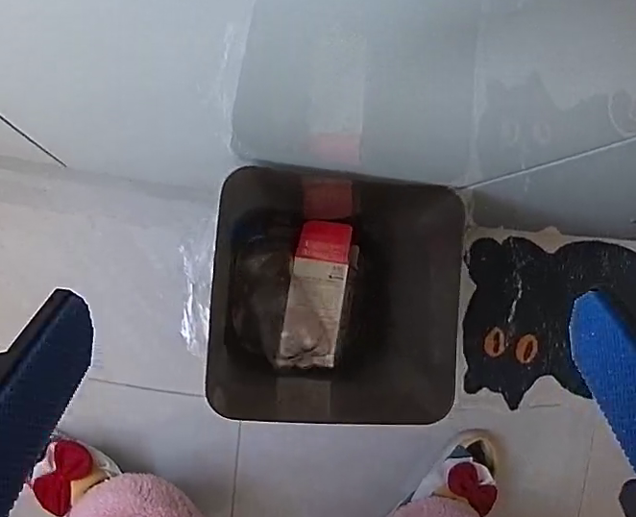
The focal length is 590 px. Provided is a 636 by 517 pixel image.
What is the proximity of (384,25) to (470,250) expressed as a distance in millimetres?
728

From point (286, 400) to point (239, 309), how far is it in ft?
0.447

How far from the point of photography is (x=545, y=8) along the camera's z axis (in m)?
0.149

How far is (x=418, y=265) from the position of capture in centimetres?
54.8

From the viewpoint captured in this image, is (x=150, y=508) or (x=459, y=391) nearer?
(x=150, y=508)

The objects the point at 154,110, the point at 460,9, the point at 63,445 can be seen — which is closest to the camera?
the point at 460,9

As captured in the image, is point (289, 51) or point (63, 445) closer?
point (289, 51)

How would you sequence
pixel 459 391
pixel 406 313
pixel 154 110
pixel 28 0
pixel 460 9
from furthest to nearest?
pixel 459 391 > pixel 406 313 > pixel 154 110 > pixel 28 0 > pixel 460 9

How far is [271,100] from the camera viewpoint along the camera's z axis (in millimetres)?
281

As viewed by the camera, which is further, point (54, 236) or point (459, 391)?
point (459, 391)

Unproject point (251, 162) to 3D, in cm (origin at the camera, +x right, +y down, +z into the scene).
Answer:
(-5.3, -7.5, 46.4)

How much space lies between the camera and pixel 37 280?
750mm

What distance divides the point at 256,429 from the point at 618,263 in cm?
64.6

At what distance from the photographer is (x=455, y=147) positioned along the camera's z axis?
13.16 inches

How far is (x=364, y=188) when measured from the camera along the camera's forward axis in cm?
55.8

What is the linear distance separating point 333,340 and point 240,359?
100 millimetres

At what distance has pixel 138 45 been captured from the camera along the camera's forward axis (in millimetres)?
221

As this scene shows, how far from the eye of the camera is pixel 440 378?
1.562ft

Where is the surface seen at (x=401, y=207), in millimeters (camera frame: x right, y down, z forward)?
(85, -52, 604)

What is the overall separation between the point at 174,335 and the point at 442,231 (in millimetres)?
442

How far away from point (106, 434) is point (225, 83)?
26.08 inches

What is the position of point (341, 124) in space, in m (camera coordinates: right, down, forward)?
(0.013, -0.072, 0.313)

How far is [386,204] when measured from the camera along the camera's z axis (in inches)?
23.96
